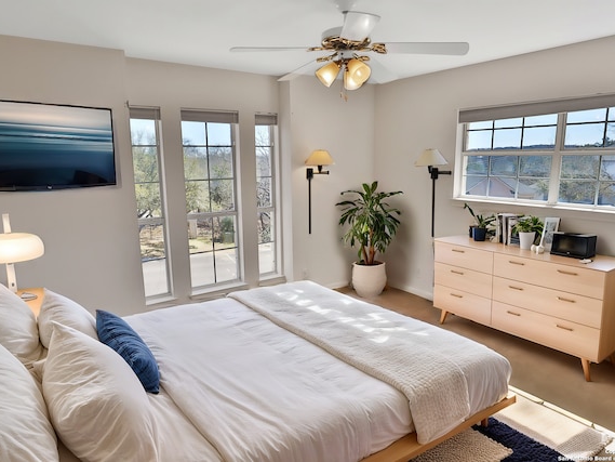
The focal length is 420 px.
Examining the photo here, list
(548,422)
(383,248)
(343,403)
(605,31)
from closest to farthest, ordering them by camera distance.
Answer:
(343,403)
(548,422)
(605,31)
(383,248)

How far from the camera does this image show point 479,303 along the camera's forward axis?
3.64m

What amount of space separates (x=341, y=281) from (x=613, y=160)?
291 cm

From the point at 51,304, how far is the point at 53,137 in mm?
1646

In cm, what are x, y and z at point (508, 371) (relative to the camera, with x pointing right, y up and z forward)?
(106, -74, 221)

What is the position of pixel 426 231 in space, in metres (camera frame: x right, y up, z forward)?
(1.31, 0.00, 4.62)

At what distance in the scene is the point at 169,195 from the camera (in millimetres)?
3935

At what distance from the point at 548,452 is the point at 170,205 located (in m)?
3.41

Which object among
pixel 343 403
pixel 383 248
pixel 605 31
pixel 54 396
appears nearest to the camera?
pixel 54 396

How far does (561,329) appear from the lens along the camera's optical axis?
3.07 metres

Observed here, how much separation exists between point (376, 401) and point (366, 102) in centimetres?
390

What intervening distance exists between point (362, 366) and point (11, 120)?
9.50ft

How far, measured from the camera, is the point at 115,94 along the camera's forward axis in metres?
3.34

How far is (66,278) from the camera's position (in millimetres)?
3274

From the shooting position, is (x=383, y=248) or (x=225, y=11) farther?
(x=383, y=248)

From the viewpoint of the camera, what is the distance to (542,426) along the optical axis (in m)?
2.46

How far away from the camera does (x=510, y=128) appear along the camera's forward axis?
388cm

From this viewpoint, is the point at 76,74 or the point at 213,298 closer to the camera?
the point at 76,74

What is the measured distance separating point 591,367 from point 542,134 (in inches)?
75.7

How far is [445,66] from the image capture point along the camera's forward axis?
4044 mm

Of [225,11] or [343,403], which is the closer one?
[343,403]

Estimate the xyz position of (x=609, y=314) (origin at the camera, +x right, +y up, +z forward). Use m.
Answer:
(2.08, -0.58, 2.91)

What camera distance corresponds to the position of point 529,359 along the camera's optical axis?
325 cm
